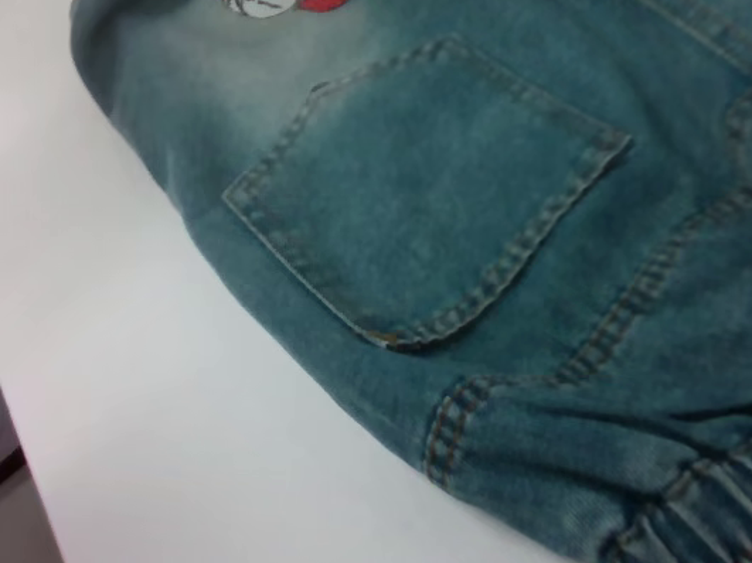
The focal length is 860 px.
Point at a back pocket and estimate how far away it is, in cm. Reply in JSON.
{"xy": [422, 173], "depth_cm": 32.4}
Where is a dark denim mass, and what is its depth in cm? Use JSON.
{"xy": [558, 198], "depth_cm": 29.4}
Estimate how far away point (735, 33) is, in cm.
29.1
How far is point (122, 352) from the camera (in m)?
0.340
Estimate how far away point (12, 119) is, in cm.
45.5
